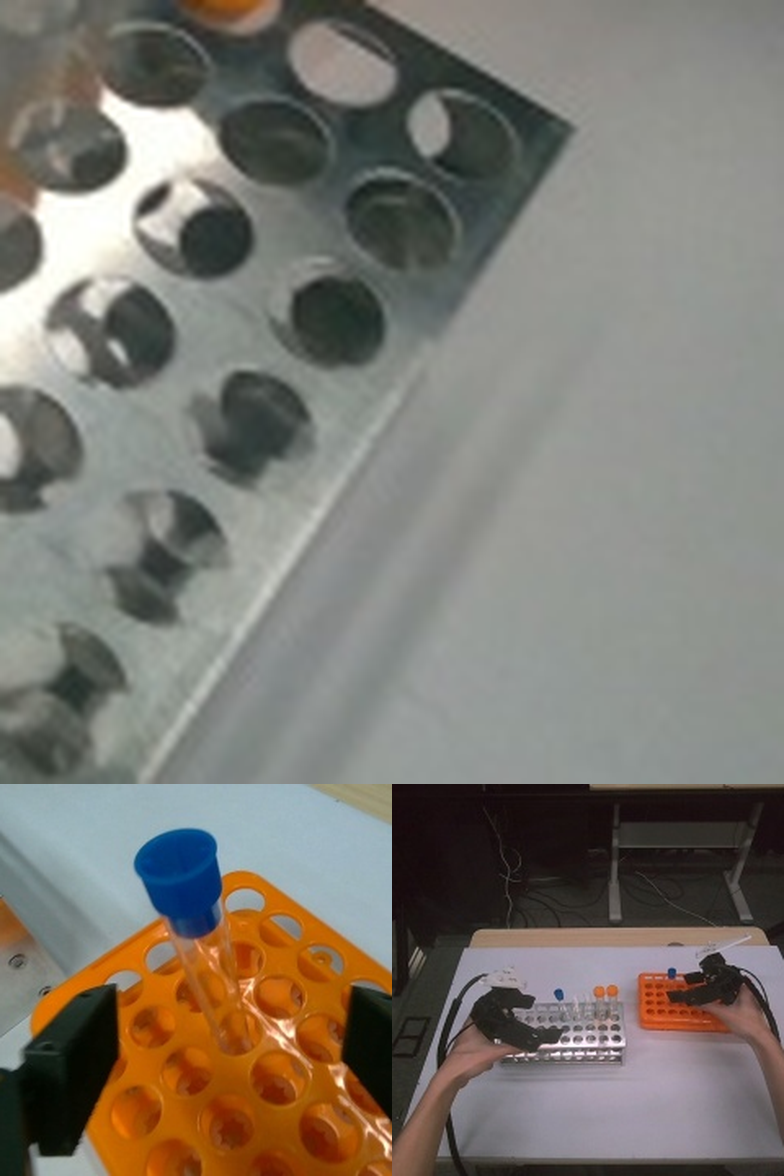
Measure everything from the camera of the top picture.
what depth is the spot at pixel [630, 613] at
28.0 centimetres
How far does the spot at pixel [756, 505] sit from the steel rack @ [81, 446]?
17.6 centimetres
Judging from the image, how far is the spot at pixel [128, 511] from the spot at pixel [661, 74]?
23.9 centimetres
